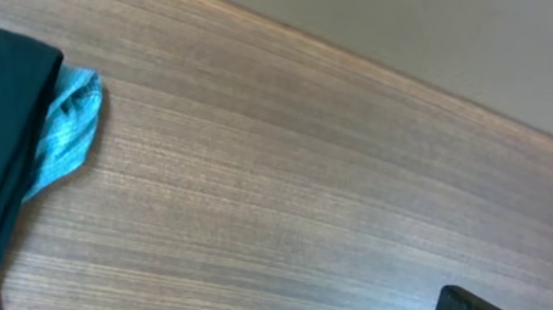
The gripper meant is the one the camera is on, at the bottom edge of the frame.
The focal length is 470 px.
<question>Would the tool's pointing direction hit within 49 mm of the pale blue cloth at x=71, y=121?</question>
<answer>no</answer>
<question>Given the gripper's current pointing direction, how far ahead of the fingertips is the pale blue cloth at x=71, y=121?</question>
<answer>Something like 21.9 cm.</answer>
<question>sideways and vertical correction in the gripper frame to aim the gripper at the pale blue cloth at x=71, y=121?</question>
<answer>Move 9.5 cm to the left and 5.2 cm down.</answer>
